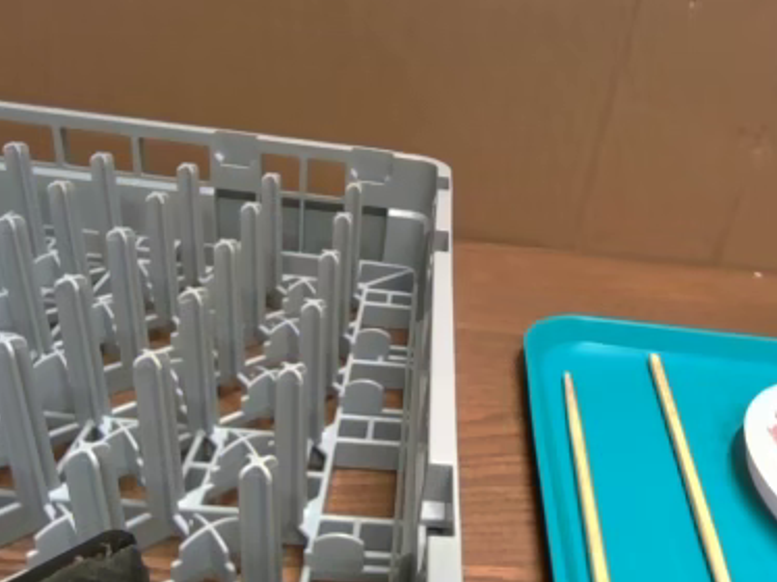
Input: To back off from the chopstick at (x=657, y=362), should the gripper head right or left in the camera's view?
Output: Left.
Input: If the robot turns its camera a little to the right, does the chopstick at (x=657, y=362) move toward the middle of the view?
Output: Yes.
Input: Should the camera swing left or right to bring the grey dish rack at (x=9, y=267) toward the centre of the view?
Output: Left.
